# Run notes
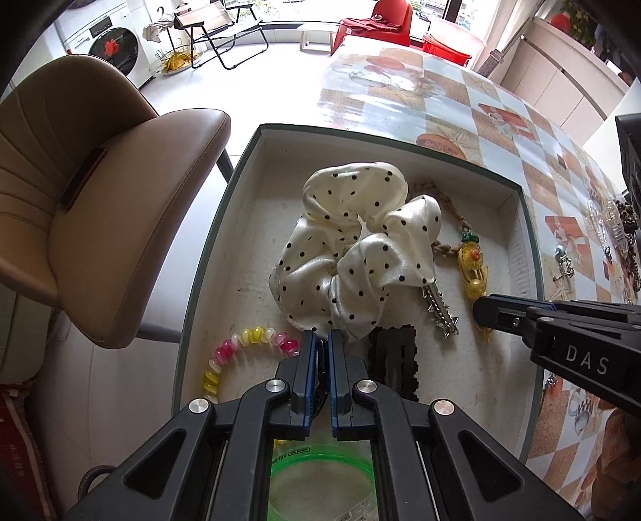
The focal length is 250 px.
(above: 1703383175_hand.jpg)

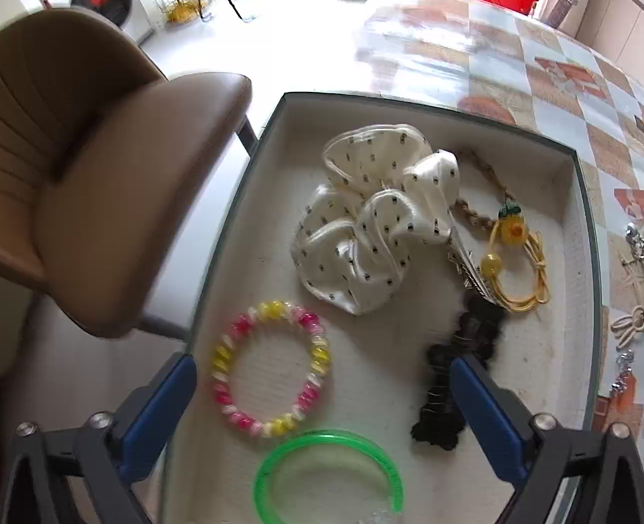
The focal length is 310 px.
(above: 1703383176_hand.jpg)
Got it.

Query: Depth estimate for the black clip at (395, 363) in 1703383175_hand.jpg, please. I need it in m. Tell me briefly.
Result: About 0.124 m from the camera.
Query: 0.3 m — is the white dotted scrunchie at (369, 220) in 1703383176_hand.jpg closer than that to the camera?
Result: Yep.
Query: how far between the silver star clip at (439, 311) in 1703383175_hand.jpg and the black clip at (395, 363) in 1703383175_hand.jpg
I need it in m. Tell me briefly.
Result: They're about 0.042 m apart.
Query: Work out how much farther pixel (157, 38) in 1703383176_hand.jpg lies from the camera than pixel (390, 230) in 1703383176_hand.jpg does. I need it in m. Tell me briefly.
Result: 1.302 m, approximately.
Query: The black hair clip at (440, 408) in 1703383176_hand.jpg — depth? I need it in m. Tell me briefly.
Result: Its depth is about 0.131 m.
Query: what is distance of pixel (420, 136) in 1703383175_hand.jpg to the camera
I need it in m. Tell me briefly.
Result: 0.196 m.
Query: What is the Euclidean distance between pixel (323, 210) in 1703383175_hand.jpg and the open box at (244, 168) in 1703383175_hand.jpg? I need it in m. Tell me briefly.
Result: roughly 0.062 m
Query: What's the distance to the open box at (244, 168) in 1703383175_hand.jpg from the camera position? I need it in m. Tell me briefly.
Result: Somewhere near 0.138 m.
